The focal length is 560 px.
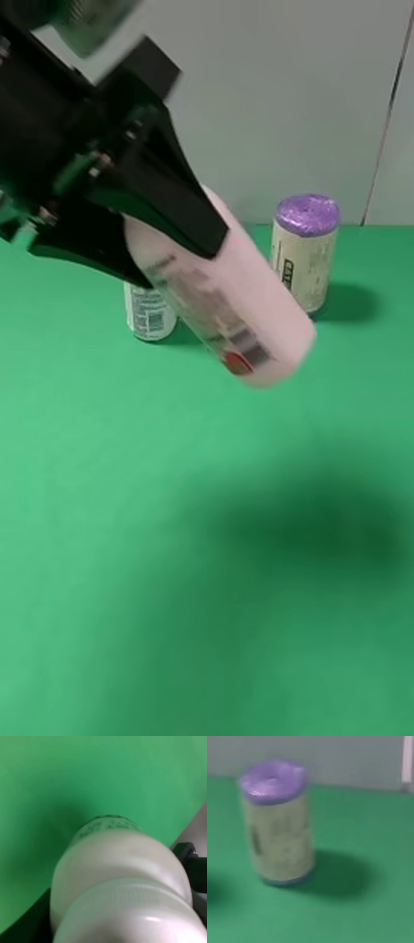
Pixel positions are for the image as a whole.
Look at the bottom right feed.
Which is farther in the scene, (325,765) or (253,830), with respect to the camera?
(325,765)

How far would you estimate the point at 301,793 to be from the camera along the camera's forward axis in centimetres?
49.5

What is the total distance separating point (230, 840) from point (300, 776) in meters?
0.140

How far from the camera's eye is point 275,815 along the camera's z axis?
492 mm

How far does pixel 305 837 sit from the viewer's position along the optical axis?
523 mm

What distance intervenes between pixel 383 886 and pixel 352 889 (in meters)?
0.029

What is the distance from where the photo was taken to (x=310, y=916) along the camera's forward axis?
51.7 centimetres

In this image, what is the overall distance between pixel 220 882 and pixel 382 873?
158mm

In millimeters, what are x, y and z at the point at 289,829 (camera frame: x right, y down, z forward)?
(-19, -9, 504)

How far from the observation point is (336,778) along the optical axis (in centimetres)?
66.7

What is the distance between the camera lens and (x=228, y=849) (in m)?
0.592

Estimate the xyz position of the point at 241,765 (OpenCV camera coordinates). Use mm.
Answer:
(-83, -89, 683)

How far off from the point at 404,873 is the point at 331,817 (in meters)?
0.114

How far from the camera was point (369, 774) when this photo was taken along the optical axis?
655mm

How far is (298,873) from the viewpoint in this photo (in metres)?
0.542

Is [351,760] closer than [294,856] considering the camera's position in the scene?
No

